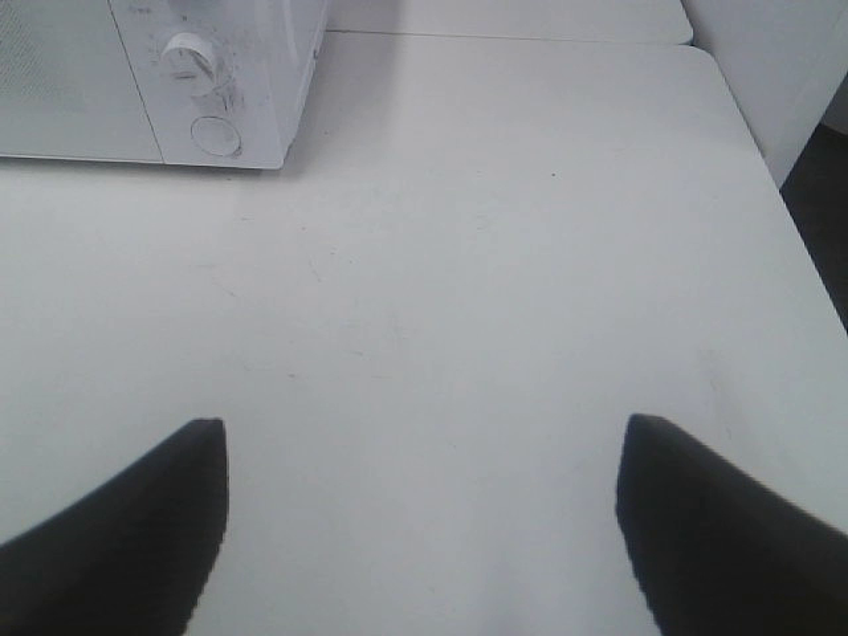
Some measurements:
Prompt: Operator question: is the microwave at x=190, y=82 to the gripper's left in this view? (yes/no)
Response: Yes

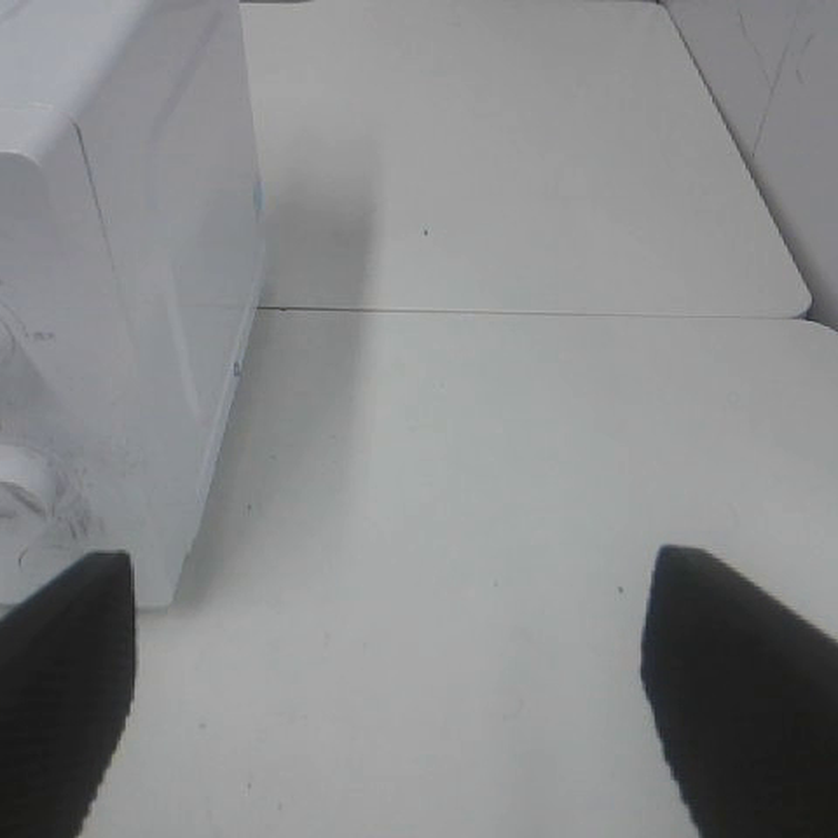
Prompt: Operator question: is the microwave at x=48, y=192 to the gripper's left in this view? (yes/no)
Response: Yes

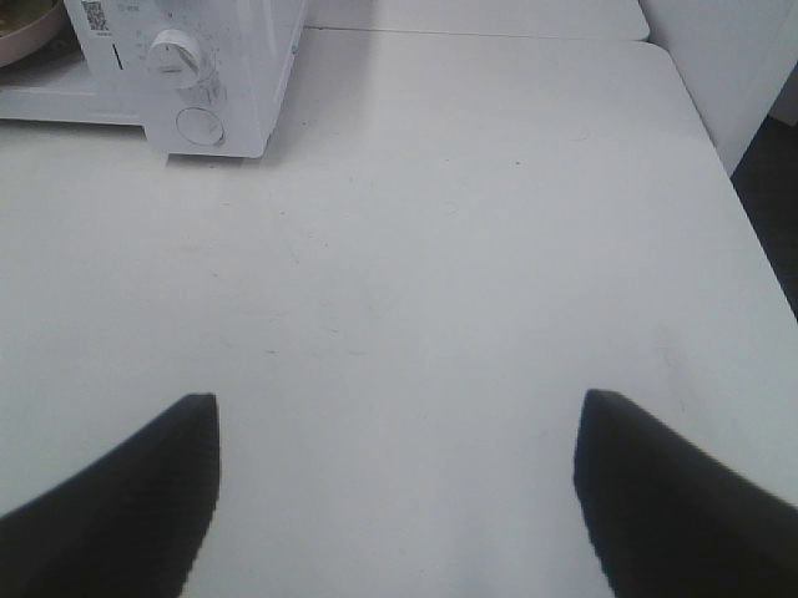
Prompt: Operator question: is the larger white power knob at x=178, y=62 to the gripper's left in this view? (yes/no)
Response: Yes

